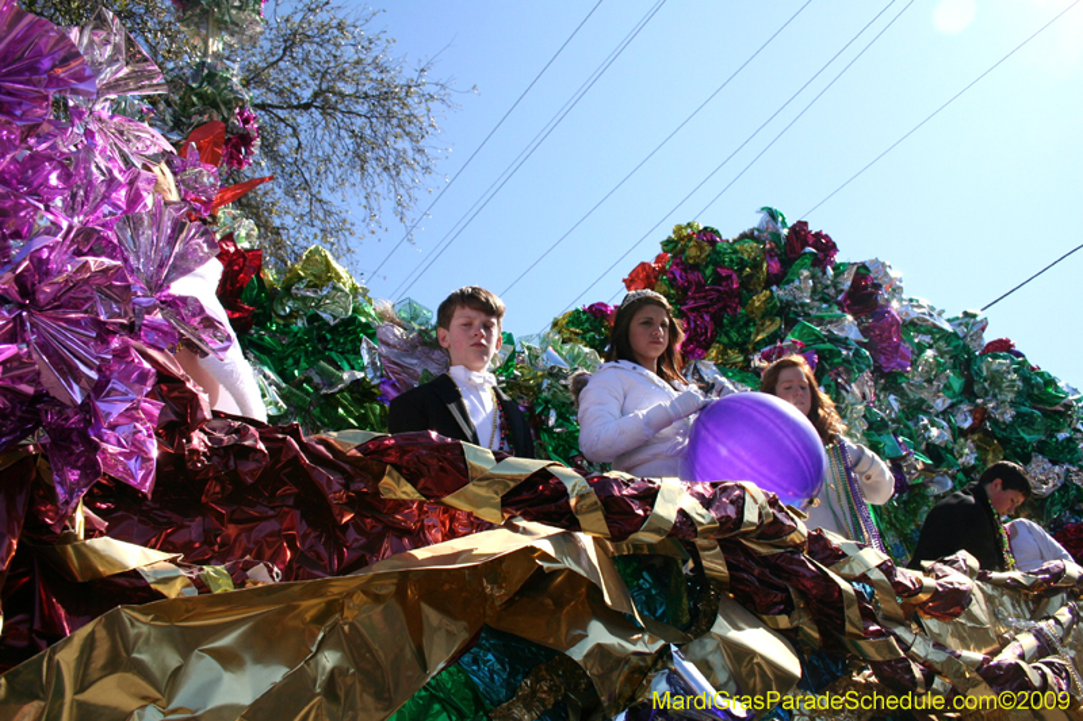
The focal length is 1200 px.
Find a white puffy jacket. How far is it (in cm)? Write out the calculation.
Location: (636, 420)
Opposite edges: (582, 391), (687, 447)
Apparent span = sqrt((687 - 582)^2 + (447 - 391)^2) = 119 px
Real span ≈ 32.1 cm
Depth = focal length * real span / apparent span = 1200 * 32.1 / 119 = 323.7 cm
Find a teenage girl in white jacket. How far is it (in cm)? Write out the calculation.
Location: (842, 457)
Opposite edges: (785, 357), (879, 549)
Apparent span = sqrt((879 - 785)^2 + (549 - 357)^2) = 214 px
Real span ≈ 64.6 cm
Depth = focal length * real span / apparent span = 1200 * 64.6 / 214 = 362.2 cm
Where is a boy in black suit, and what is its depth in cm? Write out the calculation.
Location: (466, 382)
Opposite edges: (466, 287), (467, 441)
Apparent span = sqrt((467 - 466)^2 + (441 - 287)^2) = 154 px
Real span ≈ 43.5 cm
Depth = focal length * real span / apparent span = 1200 * 43.5 / 154 = 339.0 cm
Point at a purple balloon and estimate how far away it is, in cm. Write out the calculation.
Location: (758, 447)
Opposite edges: (692, 426), (826, 468)
Apparent span = sqrt((826 - 692)^2 + (468 - 426)^2) = 140 px
Real span ≈ 34.4 cm
Depth = focal length * real span / apparent span = 1200 * 34.4 / 140 = 294.9 cm
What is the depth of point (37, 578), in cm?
188.7
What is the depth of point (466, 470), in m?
2.129
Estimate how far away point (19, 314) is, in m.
1.813
